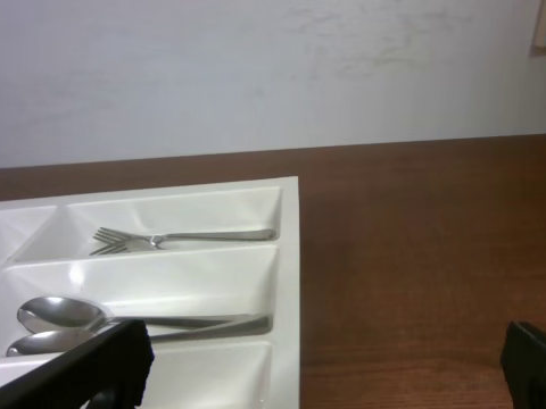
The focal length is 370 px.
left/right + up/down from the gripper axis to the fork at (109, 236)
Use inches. You'd move 9 inches to the left and 5 inches down.
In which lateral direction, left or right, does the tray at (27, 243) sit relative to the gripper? Left, that's it.
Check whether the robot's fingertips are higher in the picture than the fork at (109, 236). No.
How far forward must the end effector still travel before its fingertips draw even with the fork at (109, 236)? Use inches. That'd be 11 inches.
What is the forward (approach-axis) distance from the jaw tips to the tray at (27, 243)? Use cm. 23 centimeters or so.
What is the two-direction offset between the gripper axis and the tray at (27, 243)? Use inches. The alignment correction needed for the tray at (27, 243) in gripper coordinates is 11 inches to the left and 4 inches down.
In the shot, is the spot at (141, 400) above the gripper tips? No.
